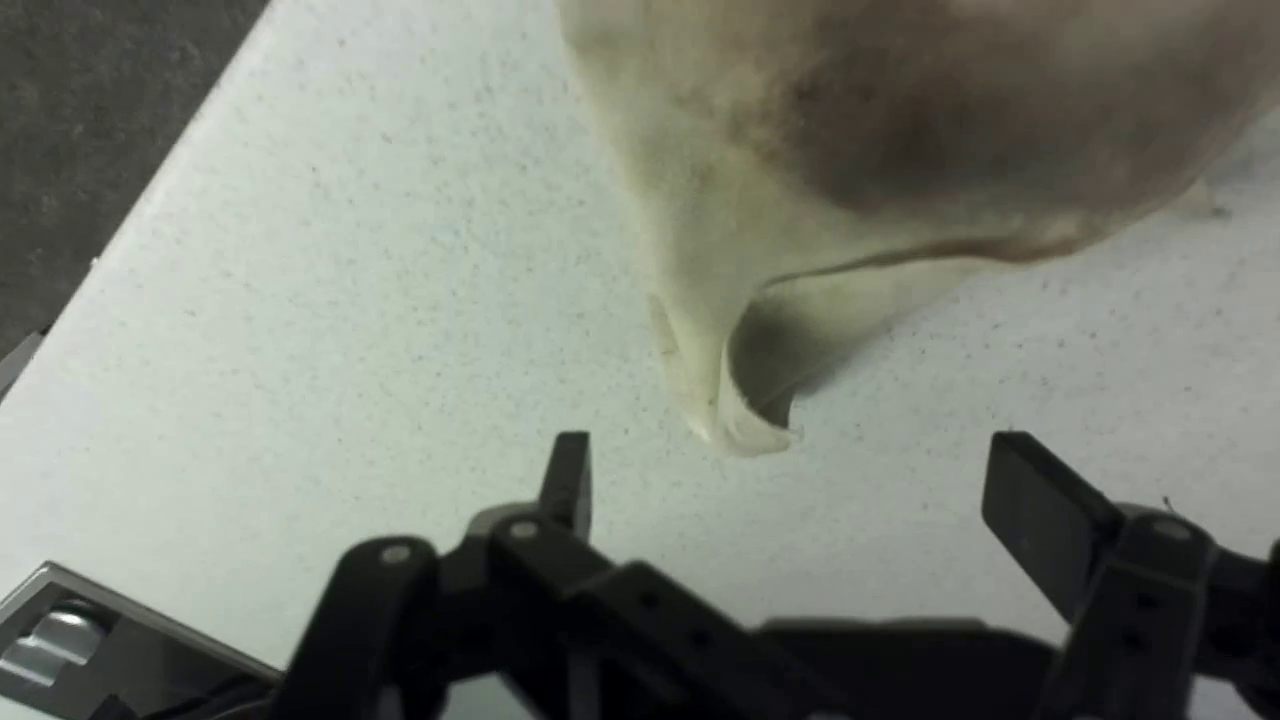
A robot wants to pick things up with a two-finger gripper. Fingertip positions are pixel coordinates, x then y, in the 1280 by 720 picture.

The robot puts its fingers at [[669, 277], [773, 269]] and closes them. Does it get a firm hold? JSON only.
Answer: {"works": false, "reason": "misses"}

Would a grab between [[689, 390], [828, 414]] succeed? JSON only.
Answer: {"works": true}

